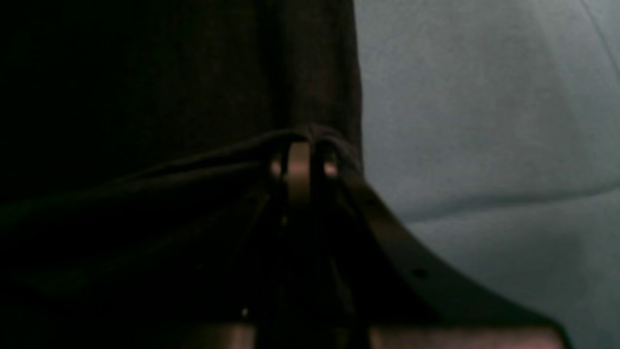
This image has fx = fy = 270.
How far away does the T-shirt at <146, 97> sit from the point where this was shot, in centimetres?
Approximately 15.5 cm.

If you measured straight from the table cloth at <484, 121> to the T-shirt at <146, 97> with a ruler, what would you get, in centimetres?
Approximately 21.2 cm.

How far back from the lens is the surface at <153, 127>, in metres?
I'd estimate 0.152 m.

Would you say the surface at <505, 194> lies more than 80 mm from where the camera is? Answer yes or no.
yes

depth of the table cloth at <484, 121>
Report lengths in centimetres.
Approximately 17.4 cm.

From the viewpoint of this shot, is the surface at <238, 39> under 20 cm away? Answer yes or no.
yes

